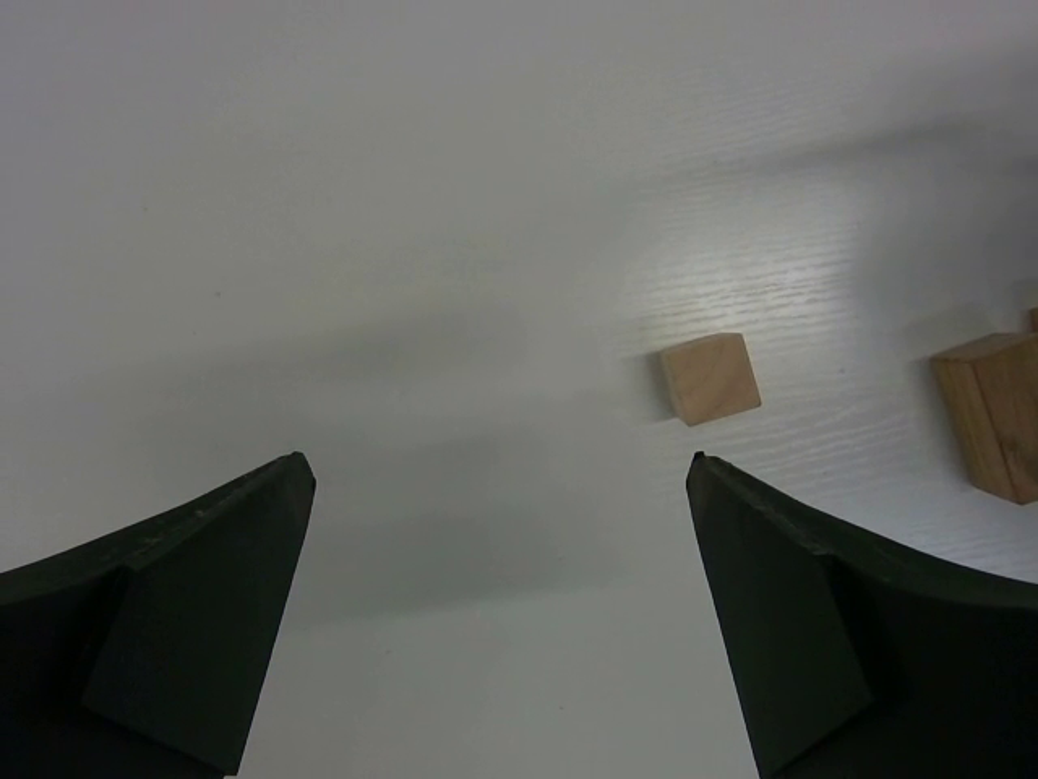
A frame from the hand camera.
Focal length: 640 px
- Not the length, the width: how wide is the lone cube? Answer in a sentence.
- I'd say 1.2 inches.
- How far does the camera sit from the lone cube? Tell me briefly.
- 9.5 inches, roughly.
